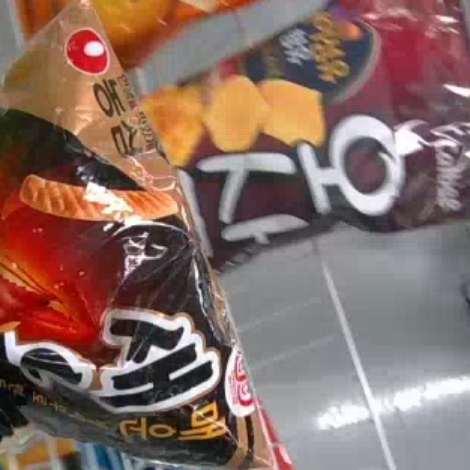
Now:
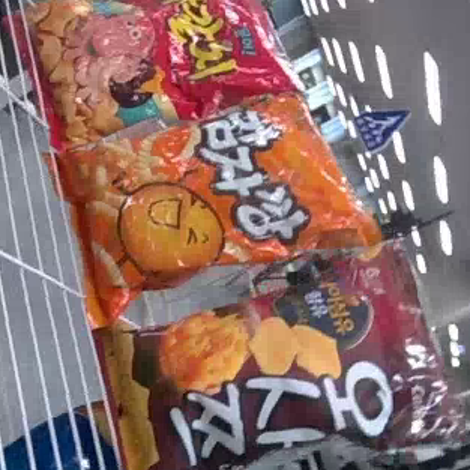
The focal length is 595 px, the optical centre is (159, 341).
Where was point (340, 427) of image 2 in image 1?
[323, 207]
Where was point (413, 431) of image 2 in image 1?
[439, 204]
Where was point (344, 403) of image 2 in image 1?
[328, 175]
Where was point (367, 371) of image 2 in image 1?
[362, 128]
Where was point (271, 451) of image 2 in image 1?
[246, 249]
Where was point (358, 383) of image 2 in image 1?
[350, 146]
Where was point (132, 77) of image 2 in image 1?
out of view
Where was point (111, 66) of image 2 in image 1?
out of view
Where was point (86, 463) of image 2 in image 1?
hidden
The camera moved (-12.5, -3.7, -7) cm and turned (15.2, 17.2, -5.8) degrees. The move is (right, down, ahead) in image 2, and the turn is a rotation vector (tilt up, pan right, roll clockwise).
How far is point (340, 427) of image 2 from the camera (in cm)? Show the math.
Same point in image 1: (323, 207)
Lens distortion: small
Without the rotation = (323, 207) rotated by (-15.2, -17.2, 5.8) degrees = (142, 377)
Shift in x = 142 - 340 = -198 px
Pixels from centre = 142 - 159 = -17 px
Depth = (focal length × move right - pixels from centre × move ahead) / shift = (595 × (-12.5) - (-17) × (-7)) / (-198) = (-7437.5 - 119) / (-198) = -7556.5 / (-198) = 38.2 cm
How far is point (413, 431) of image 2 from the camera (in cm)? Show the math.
Same point in image 1: (439, 204)
Lens distortion: small
Without the rotation = (439, 204) rotated by (-15.2, -17.2, 5.8) degrees = (242, 387)
Shift in x = 242 - 413 = -171 px
Pixels from centre = 242 - 159 = 83 px
Depth = (focal length × move right - pixels from centre × move ahead) / shift = (595 × (-12.5) - 83 × (-7)) / (-171) = (-7437.5 - (-581)) / (-171) = -6856.5 / (-171) = 40.1 cm
